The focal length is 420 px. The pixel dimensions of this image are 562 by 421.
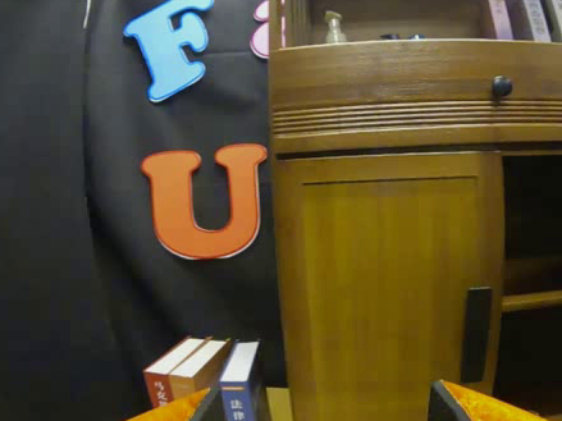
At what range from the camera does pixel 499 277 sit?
16.94 inches

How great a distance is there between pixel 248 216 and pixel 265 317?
0.274 meters

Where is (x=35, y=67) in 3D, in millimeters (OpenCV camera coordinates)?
(-583, -371, 776)

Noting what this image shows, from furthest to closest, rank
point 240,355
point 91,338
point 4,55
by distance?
point 91,338
point 4,55
point 240,355

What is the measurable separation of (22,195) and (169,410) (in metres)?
0.817

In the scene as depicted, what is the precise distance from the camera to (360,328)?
0.470m

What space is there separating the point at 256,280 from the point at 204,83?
0.551m

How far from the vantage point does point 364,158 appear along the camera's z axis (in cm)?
44.7

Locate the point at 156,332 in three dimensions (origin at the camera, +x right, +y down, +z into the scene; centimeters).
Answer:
(-32.6, 35.1, 98.0)

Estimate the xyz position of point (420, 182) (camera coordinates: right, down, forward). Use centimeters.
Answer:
(15.6, -3.6, 43.9)

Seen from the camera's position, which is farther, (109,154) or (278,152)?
(109,154)

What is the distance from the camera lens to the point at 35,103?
0.784m

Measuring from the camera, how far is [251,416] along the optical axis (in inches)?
19.71

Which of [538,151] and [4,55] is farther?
[4,55]

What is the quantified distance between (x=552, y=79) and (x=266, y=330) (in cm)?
83.1

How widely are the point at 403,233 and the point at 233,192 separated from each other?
1.826 feet

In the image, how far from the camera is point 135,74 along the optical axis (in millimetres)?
973

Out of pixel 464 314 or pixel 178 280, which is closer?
pixel 464 314

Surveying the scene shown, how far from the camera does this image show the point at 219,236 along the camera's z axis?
948mm

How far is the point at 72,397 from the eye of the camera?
766mm

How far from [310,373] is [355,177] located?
288 mm

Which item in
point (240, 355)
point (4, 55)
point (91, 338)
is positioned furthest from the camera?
point (91, 338)

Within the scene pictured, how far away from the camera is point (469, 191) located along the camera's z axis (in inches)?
16.88
